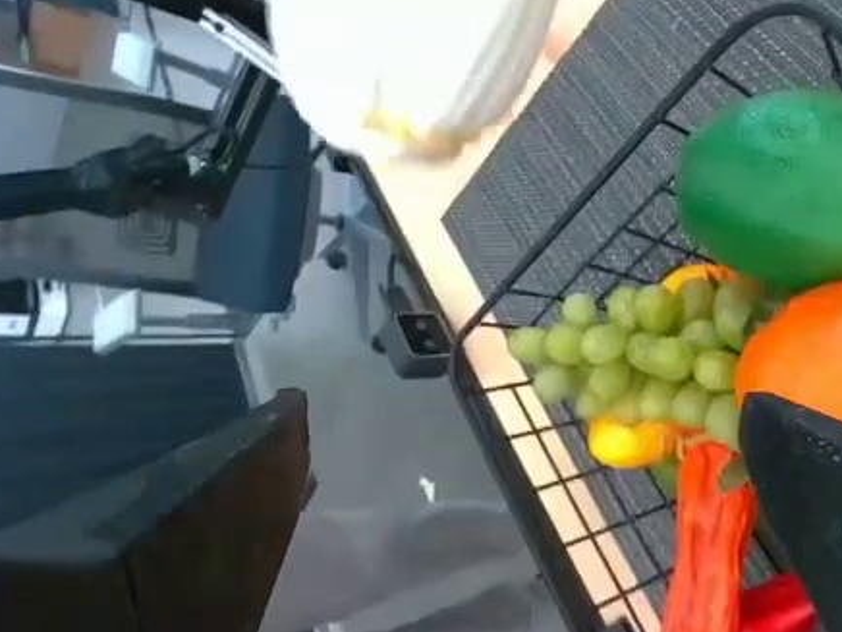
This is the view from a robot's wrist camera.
> Left or right: which direction should I push the green round fruit at (804, 174) to widen its gap from the photo's centre line?
right
> To bring the green round fruit at (804, 174) within the gripper's grasp, should the gripper travel toward the camera image's left side?
no
